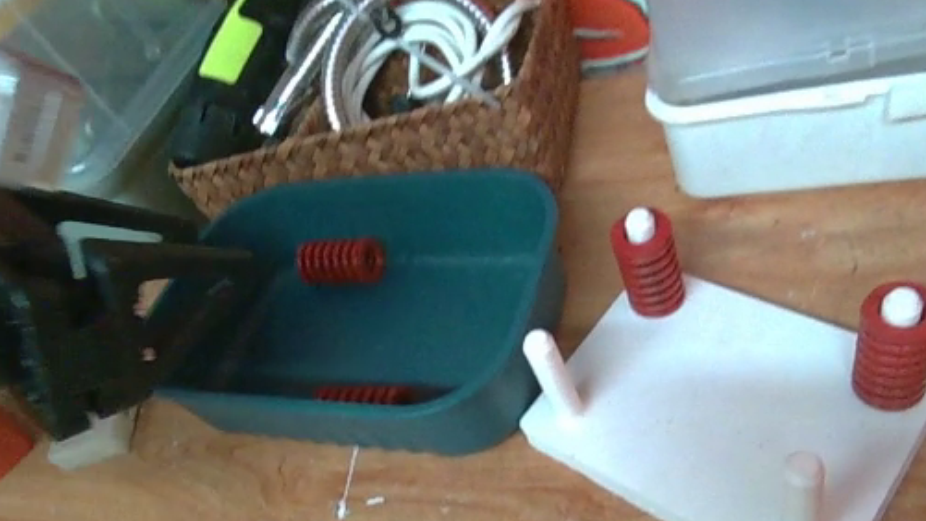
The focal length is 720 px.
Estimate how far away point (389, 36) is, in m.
0.465
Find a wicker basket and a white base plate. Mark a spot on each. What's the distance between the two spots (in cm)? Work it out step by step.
Wicker basket: pixel (525, 133), depth ≈ 42.5 cm
White base plate: pixel (701, 396), depth ≈ 33.9 cm
Gap in the image plane ≈ 17.0 cm
Depth gap = 42.5 − 33.9 = 8.6 cm
Straight-line distance = √(gap in the image plane² + depth gap²) = √(17.0² + 8.6²) = 19.1 cm
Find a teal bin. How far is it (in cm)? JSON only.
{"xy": [475, 276], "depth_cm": 45.0}
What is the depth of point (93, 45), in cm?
45.7
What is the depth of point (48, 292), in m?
0.244
